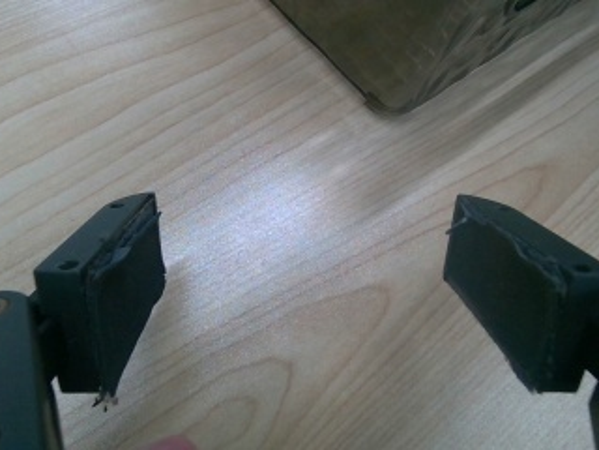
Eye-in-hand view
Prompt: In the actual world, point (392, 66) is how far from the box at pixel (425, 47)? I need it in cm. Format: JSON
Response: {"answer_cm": 1.4}

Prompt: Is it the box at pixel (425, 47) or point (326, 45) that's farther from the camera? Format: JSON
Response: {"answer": "point (326, 45)"}

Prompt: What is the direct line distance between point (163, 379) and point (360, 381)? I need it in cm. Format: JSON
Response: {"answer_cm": 5.5}

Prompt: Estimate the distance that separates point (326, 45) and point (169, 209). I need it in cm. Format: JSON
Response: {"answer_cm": 8.6}

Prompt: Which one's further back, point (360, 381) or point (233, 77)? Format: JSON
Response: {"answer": "point (233, 77)"}

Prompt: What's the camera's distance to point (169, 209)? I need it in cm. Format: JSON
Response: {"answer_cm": 12.7}

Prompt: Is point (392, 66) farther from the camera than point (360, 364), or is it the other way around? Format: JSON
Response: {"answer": "point (392, 66)"}

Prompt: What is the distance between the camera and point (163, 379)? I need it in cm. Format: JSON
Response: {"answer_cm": 10.9}

